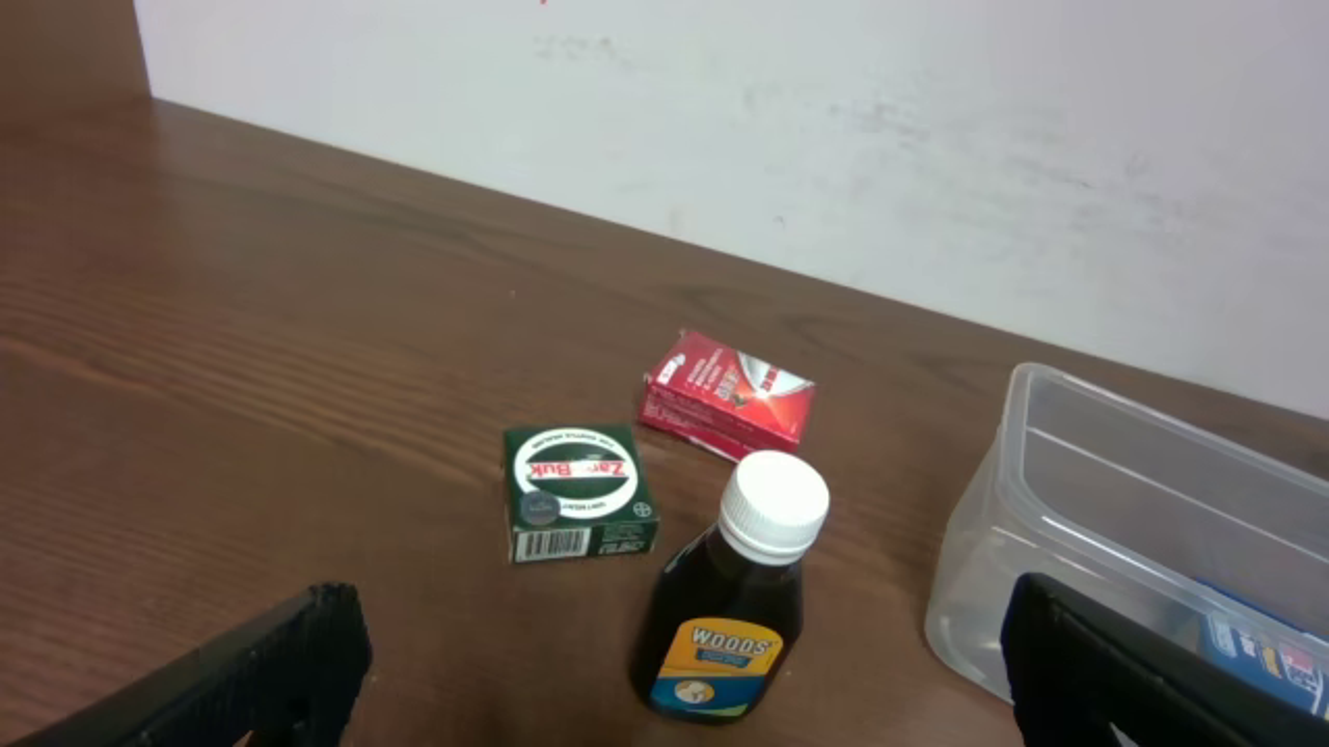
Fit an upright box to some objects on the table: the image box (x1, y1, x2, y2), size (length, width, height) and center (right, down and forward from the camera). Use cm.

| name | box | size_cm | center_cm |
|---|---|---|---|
| brown medicine bottle | [629, 450, 829, 724] | [4.6, 2.6, 11.2] | [1.9, 7.9, 22.5] |
| green box | [505, 425, 658, 562] | [6.2, 5.6, 2.9] | [-4.1, 5.6, 30.8] |

